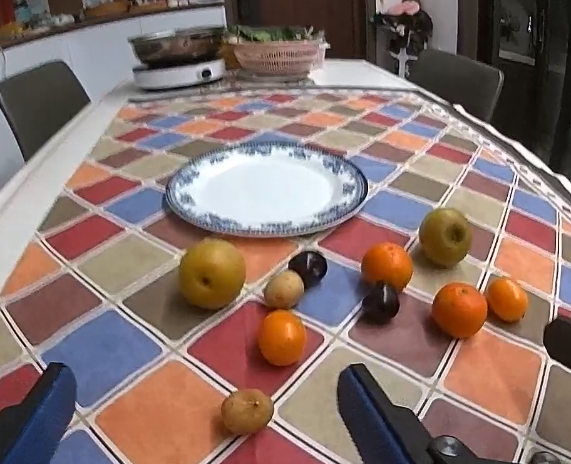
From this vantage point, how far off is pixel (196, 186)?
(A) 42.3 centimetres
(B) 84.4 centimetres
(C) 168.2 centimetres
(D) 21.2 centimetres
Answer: A
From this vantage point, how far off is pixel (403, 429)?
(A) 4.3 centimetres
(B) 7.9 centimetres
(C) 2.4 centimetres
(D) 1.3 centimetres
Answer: B
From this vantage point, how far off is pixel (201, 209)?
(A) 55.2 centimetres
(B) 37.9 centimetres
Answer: B
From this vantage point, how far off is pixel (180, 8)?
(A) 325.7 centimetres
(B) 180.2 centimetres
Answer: B
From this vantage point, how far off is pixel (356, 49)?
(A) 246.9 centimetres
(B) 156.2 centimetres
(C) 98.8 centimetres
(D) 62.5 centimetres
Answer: A
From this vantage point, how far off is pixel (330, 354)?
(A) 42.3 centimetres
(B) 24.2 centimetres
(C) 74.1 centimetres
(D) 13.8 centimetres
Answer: B
